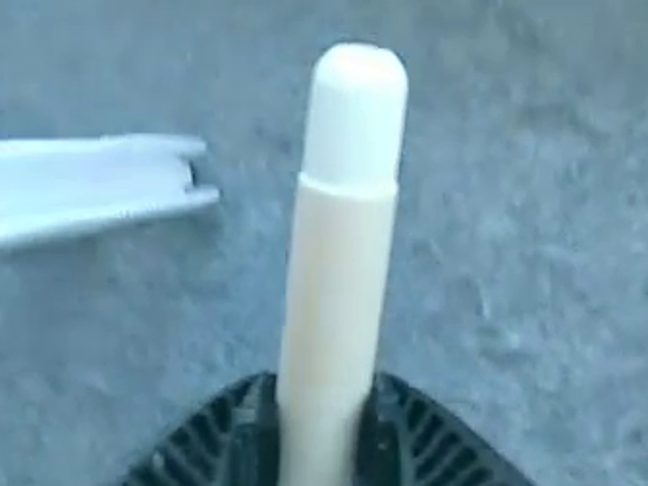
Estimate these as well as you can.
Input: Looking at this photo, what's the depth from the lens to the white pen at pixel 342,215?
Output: Estimated at 10.8 cm.
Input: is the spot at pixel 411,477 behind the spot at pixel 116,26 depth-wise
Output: No
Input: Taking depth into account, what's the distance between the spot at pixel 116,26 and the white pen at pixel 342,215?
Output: Approximately 23.3 cm.
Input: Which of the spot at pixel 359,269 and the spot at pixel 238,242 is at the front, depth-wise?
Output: The spot at pixel 359,269 is nearer the lens.
